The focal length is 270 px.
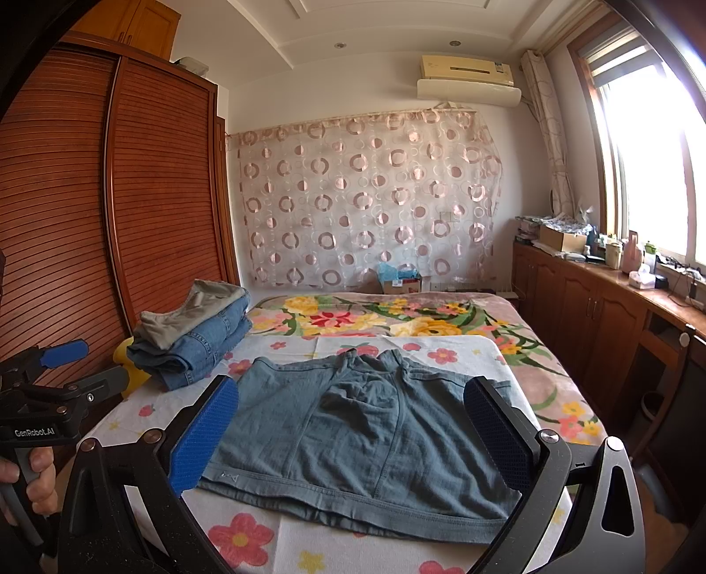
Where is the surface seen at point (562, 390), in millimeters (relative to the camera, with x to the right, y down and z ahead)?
(600, 238, 582)

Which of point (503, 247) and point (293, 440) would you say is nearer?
point (293, 440)

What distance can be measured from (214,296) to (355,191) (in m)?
1.859

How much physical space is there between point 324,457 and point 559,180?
2.293 meters

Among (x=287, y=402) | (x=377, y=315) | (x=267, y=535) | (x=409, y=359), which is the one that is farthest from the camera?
(x=377, y=315)

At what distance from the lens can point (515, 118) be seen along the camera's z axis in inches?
64.72

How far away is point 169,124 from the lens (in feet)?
2.849

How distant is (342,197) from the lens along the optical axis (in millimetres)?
2109

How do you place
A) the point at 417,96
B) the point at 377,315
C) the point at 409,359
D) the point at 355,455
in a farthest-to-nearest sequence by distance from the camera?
the point at 417,96, the point at 377,315, the point at 409,359, the point at 355,455

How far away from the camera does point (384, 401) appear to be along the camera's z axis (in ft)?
0.941

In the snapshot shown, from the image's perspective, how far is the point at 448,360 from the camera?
365 millimetres

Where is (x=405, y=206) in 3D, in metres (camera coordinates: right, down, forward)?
(0.443, -0.782, 2.064)

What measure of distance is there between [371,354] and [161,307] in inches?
39.38

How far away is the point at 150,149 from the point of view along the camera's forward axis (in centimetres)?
80.3

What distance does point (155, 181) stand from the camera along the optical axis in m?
0.875

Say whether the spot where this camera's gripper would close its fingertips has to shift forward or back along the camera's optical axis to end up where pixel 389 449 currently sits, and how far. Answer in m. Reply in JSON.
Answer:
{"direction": "forward", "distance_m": 0.091}

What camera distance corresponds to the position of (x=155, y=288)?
93.7cm

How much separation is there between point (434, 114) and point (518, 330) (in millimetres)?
1825

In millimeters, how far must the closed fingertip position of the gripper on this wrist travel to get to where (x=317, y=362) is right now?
260

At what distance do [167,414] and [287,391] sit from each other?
0.542 feet

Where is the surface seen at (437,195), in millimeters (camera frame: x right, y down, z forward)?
(698, -872, 1990)

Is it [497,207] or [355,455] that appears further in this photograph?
[497,207]

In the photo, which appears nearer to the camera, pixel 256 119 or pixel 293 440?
pixel 293 440

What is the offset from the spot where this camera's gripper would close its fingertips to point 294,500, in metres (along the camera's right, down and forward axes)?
(-0.044, 0.116, 0.046)

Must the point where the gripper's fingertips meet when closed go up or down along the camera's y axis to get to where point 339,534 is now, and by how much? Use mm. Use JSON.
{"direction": "down", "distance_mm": 126}

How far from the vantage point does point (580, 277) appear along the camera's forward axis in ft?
3.809

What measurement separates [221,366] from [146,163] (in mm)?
1021
